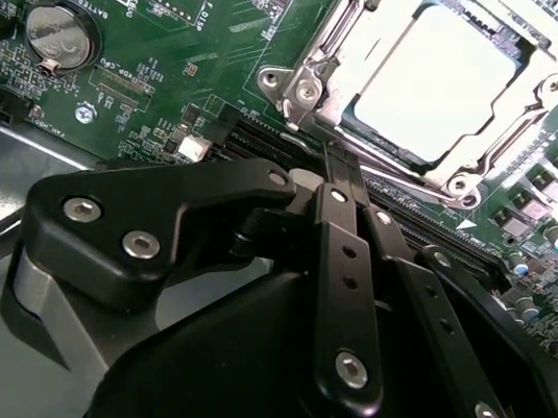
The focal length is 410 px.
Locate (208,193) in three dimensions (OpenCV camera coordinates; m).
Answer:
(-0.017, -0.004, 0.097)

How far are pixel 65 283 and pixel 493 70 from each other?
0.14 metres

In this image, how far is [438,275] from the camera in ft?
0.37

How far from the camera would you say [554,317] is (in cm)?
20.4

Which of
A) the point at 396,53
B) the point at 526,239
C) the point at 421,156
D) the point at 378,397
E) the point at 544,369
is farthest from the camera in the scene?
the point at 526,239

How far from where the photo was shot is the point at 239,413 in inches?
2.45

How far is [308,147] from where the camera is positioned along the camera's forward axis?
156 millimetres

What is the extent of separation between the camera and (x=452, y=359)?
78mm

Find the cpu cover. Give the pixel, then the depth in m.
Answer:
(531,116), 0.141 m

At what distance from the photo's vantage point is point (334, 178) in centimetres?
13.6

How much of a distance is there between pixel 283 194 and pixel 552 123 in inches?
4.27

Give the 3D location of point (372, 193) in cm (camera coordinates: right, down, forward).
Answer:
(3.7, -0.6, 16.4)

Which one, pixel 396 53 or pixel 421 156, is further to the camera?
pixel 421 156

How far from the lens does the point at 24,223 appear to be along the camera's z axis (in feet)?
0.25

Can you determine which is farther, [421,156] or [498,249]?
[498,249]

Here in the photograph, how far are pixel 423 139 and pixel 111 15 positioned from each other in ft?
0.38

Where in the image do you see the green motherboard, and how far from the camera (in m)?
(213, 11), 0.132 m

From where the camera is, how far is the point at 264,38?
136 millimetres

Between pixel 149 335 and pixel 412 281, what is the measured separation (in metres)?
0.06
